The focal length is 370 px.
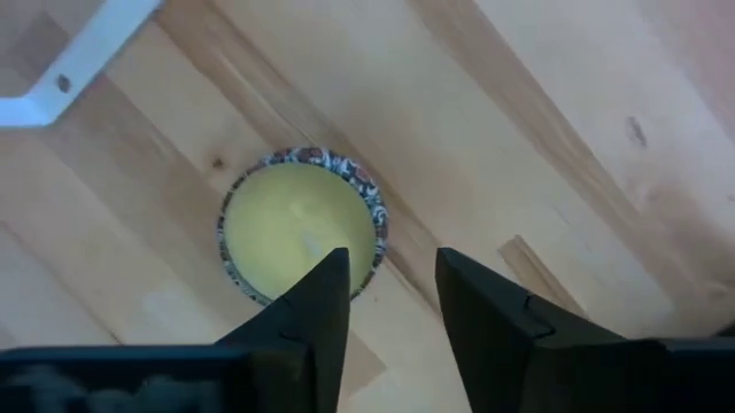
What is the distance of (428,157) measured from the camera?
0.16 m

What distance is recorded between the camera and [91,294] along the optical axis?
18.2 centimetres

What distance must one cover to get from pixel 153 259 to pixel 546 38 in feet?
0.65

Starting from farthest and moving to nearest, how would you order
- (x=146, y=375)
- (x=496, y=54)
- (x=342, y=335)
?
1. (x=496, y=54)
2. (x=342, y=335)
3. (x=146, y=375)

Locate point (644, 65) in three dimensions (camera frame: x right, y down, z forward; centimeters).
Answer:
(11.2, -5.7, 14.9)

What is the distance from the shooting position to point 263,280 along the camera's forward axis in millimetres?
140

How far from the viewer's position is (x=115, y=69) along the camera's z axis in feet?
0.52

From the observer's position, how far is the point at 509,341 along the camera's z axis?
0.216 ft

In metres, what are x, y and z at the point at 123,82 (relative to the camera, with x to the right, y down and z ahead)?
(-0.104, -0.054, 0.160)

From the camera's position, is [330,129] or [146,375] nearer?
[146,375]

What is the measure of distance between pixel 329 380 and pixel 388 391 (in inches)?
5.02

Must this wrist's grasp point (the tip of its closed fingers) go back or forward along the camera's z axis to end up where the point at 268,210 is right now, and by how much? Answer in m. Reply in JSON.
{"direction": "forward", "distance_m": 0.027}

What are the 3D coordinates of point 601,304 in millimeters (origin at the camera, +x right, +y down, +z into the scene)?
(108, 45, 172)

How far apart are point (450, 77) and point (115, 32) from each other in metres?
0.14

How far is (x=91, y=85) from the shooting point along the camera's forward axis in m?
0.16

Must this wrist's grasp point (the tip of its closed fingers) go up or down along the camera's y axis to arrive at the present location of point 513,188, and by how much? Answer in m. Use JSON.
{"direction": "up", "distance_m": 0.026}

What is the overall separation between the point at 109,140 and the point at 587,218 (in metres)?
0.21

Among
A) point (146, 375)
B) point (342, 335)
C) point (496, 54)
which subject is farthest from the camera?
point (496, 54)

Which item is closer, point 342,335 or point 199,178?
point 342,335

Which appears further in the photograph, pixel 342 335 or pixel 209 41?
pixel 209 41

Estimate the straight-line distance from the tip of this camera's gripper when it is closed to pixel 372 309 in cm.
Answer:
7.4

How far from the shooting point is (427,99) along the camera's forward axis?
0.15 meters

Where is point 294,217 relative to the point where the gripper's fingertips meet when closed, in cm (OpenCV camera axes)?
(-3.6, -1.5, 2.8)

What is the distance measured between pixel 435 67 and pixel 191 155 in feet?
0.37

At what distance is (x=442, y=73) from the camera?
153 mm

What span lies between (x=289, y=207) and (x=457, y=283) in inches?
2.79

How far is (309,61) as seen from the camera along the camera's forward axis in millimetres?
154
